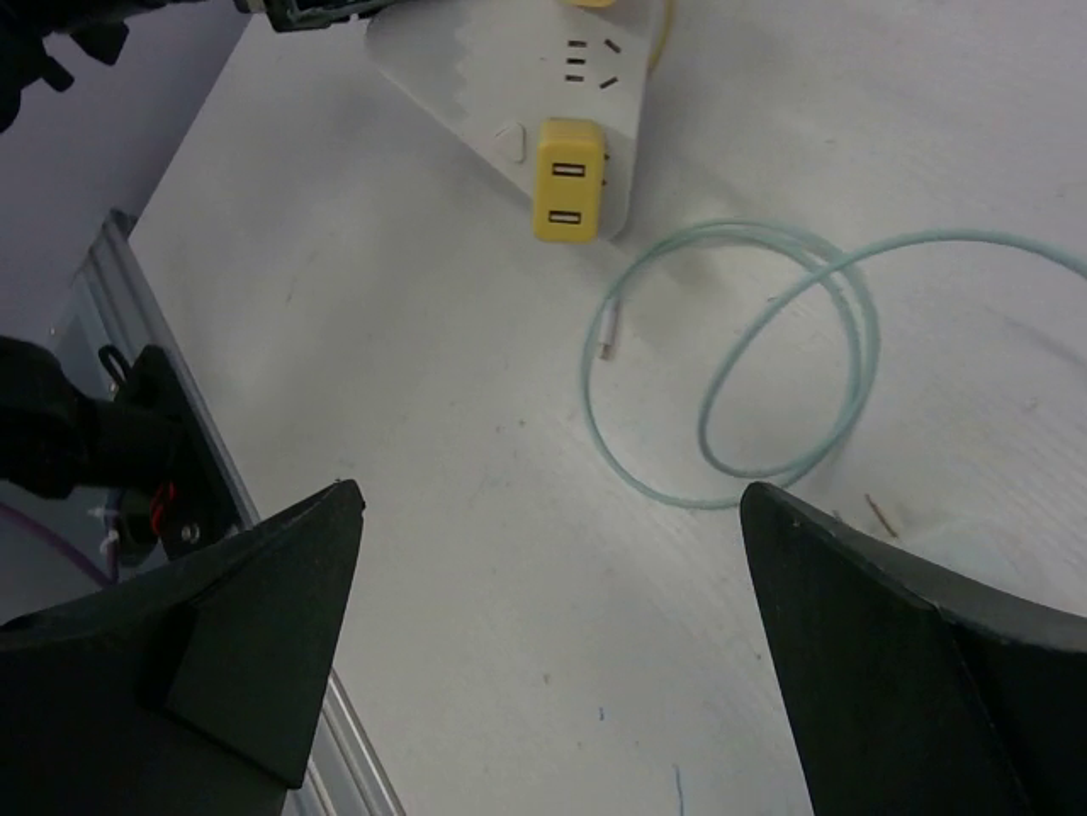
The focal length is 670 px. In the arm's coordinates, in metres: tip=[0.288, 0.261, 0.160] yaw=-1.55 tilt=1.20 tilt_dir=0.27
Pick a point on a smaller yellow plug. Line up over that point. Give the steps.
Smaller yellow plug: pixel (571, 143)
Going straight down, the gripper lands at: (750, 540)
Error right in the image ≈ -0.026 m
Error up in the image ≈ 0.137 m
Image right, in the arm's axes = (cos(yaw), sin(yaw)) = (cos(-1.55), sin(-1.55)) = (0.021, -1.000)
Image up, in the arm's axes = (-sin(yaw), cos(yaw)) = (1.000, 0.021)
Move = error right * image right + error up * image up = -0.026 * (0.021, -1.000) + 0.137 * (1.000, 0.021) = (0.136, 0.029) m
Target = tip + move = (0.288, 0.261) + (0.136, 0.029) = (0.424, 0.290) m
Distance to move = sqrt(0.136^2 + 0.029^2) = 0.139 m
Lined up before moving (within 0.02 m)? 0.139 >= 0.02, so no
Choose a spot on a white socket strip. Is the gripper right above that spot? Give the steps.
White socket strip: pixel (496, 68)
Going straight down, the gripper lands at: (750, 540)
Error right in the image ≈ -0.056 m
Error up in the image ≈ 0.178 m
Image right, in the arm's axes = (cos(yaw), sin(yaw)) = (cos(-1.55), sin(-1.55)) = (0.021, -1.000)
Image up, in the arm's axes = (-sin(yaw), cos(yaw)) = (1.000, 0.021)
Move = error right * image right + error up * image up = -0.056 * (0.021, -1.000) + 0.178 * (1.000, 0.021) = (0.177, 0.060) m
Target = tip + move = (0.288, 0.261) + (0.177, 0.060) = (0.465, 0.321) m
Distance to move = sqrt(0.177^2 + 0.060^2) = 0.187 m
Lined up (within 0.02 m)? 0.187 >= 0.02, so no
